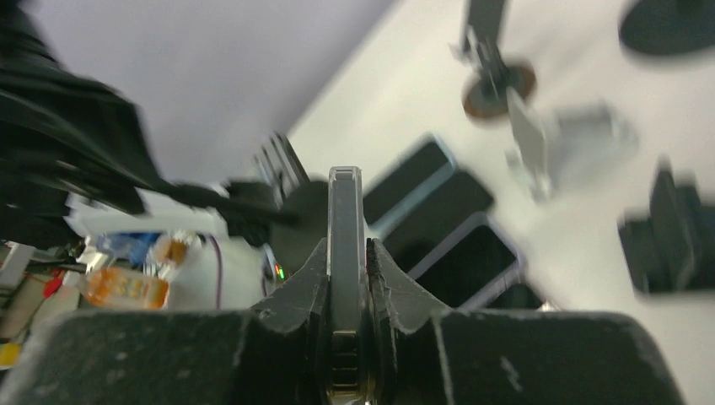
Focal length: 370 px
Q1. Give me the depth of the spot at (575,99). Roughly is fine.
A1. Roughly 40 cm.

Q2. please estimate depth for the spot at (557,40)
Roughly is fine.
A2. Its depth is about 44 cm.

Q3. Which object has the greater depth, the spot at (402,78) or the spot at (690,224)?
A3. That would be the spot at (402,78).

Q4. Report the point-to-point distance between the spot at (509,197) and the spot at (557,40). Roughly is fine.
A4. Around 21 cm.

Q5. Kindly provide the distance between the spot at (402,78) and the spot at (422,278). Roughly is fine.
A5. Somewhere around 34 cm.

